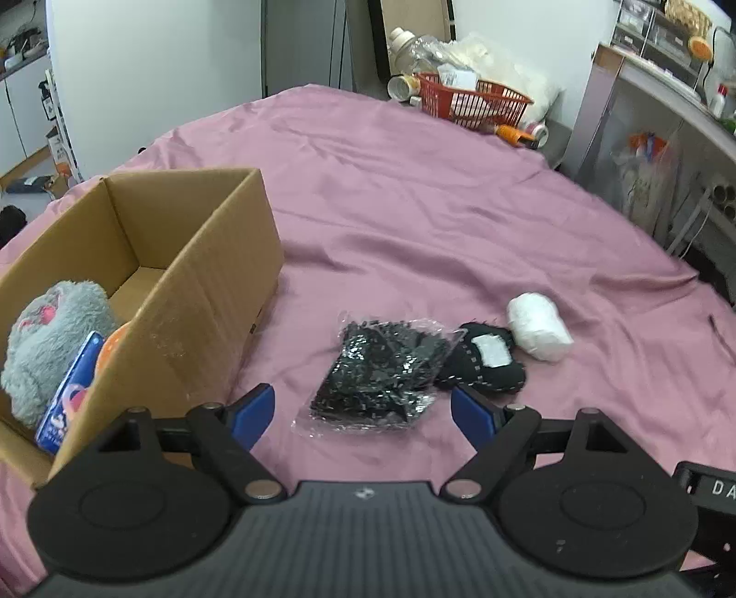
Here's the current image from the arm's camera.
(1) depth from camera for pixel (539, 95)
Solution: 62.3 cm
(2) Do you think pixel (91, 394) or pixel (407, 219) is closer to the camera?
Solution: pixel (91, 394)
(3) Say which is nearer to the lens: pixel (305, 447) or pixel (159, 432).
Solution: pixel (159, 432)
(4) What's the z-distance of pixel (120, 97) from the camera?
Solution: 86.3 cm
(5) Next, the distance between pixel (407, 219) and pixel (539, 95).
Solution: 65.4 cm
(6) Depth of pixel (543, 314) from the viewer?
Solution: 20.0 cm
(7) Work out how far pixel (305, 447) is from pixel (120, 97).
Solution: 142.1 cm
